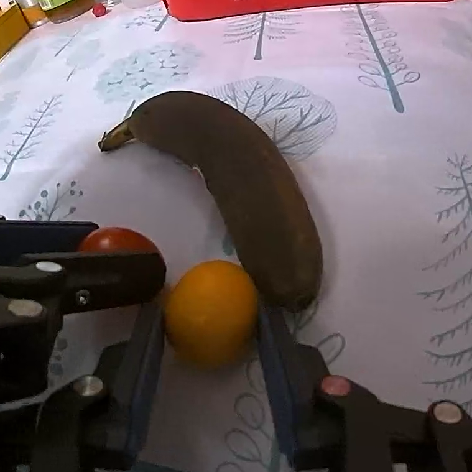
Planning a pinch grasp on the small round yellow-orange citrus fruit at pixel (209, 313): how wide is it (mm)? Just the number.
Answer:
29
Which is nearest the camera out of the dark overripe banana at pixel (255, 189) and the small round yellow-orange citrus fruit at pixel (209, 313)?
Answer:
small round yellow-orange citrus fruit
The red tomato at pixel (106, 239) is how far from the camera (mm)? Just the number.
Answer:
140
